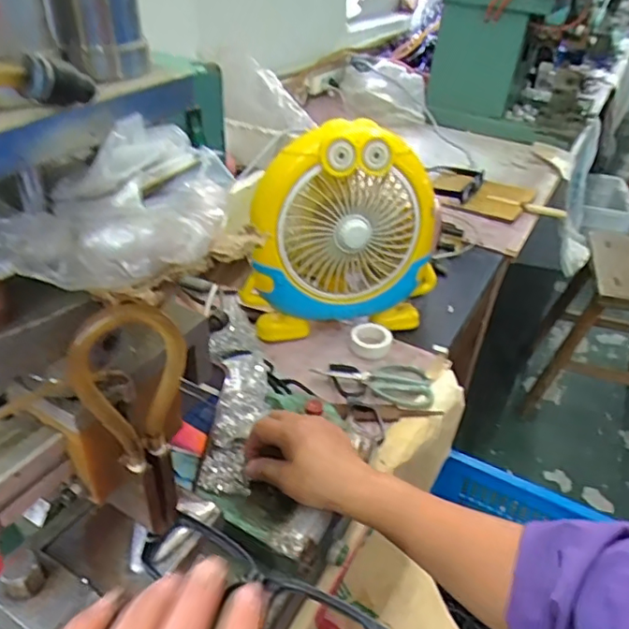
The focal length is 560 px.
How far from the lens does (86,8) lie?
20.5 cm

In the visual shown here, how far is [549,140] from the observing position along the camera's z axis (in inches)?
61.37

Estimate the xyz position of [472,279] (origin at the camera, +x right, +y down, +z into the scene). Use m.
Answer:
(0.263, -0.058, 0.930)

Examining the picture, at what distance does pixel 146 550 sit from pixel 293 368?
0.412 metres

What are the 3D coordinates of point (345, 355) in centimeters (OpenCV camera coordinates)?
(4.2, 5.5, 75.5)

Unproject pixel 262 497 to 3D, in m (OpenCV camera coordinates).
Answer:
(-0.046, 0.162, 0.495)

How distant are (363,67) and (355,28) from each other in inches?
28.98

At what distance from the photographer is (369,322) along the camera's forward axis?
31.30 inches

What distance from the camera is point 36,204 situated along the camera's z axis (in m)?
0.218

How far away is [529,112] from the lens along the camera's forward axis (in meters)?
1.599

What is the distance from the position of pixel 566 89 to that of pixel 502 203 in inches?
26.66

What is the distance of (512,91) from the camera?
1708 millimetres

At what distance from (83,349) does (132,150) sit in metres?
0.080

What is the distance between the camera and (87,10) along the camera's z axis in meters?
0.206

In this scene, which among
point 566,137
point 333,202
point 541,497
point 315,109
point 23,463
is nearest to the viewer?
point 23,463

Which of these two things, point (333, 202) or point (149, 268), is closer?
point (149, 268)

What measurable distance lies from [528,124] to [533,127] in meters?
0.019

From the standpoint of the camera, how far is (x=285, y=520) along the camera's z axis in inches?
18.24

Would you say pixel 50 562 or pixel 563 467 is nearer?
pixel 50 562

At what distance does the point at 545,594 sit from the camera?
1.252 ft

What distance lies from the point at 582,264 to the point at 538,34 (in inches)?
24.11

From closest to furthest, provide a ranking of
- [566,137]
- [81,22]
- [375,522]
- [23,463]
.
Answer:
1. [81,22]
2. [23,463]
3. [375,522]
4. [566,137]
